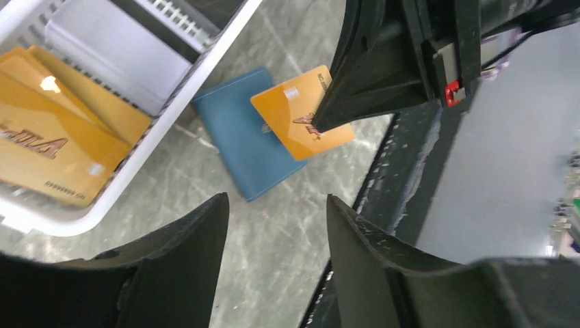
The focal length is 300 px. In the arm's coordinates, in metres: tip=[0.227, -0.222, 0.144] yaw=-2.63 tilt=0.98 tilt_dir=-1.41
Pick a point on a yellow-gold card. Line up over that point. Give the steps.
Yellow-gold card: pixel (286, 104)
Going straight down, the gripper lands at: (213, 184)
Offset right in the picture ≈ 0.028 m
Offset up in the picture ≈ 0.060 m
Picture right, in the arm's axes = (cos(yaw), sin(yaw)) = (cos(-2.63), sin(-2.63)) = (-0.872, -0.490)
Picture up, in the arm's axes = (-sin(yaw), cos(yaw)) = (0.490, -0.872)
Move = offset right × picture right + offset up × picture up = 0.028 × (-0.872, -0.490) + 0.060 × (0.490, -0.872) = (0.005, -0.066) m
Goal = tip + move = (0.227, -0.222) + (0.005, -0.066) = (0.232, -0.288) m
Length of the move = √(0.005² + (-0.066)²) = 0.066 m
Already lined up (within 0.02 m)? 0.066 ≥ 0.02, so no
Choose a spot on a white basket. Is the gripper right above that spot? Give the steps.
White basket: pixel (24, 15)
Going straight down, the gripper lands at: (213, 184)
Offset right in the picture ≈ -0.123 m
Offset up in the picture ≈ 0.105 m
Picture right, in the arm's axes = (cos(yaw), sin(yaw)) = (cos(-2.63), sin(-2.63)) = (-0.872, -0.490)
Picture up, in the arm's axes = (-sin(yaw), cos(yaw)) = (0.490, -0.872)
Move = offset right × picture right + offset up × picture up = -0.123 × (-0.872, -0.490) + 0.105 × (0.490, -0.872) = (0.159, -0.031) m
Goal = tip + move = (0.227, -0.222) + (0.159, -0.031) = (0.386, -0.253) m
Length of the move = √(0.159² + (-0.031)²) = 0.162 m
Lined up (within 0.02 m)? 0.162 ≥ 0.02, so no
